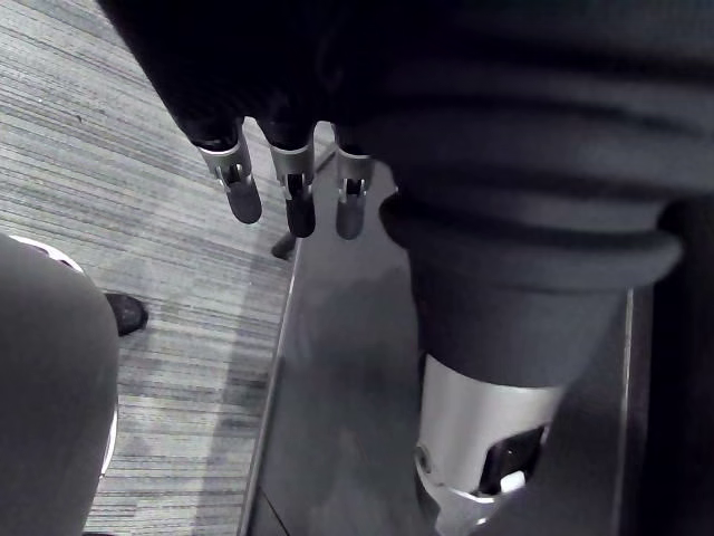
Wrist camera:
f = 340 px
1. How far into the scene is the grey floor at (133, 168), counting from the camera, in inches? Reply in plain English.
The estimated depth of the grey floor at (133, 168) from the camera is 21.7 in.
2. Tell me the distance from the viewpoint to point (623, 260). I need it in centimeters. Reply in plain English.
The camera sees point (623, 260) at a depth of 4.5 cm.
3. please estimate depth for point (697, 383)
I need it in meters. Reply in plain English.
Relative to the camera, point (697, 383) sits at a depth of 0.081 m.
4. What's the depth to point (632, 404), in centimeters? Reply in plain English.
The distance between the lens and point (632, 404) is 9.3 cm.
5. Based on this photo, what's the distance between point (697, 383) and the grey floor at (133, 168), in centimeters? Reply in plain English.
The real-world distance between point (697, 383) and the grey floor at (133, 168) is approximately 69.3 cm.
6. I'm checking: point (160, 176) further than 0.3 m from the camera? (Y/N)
Y
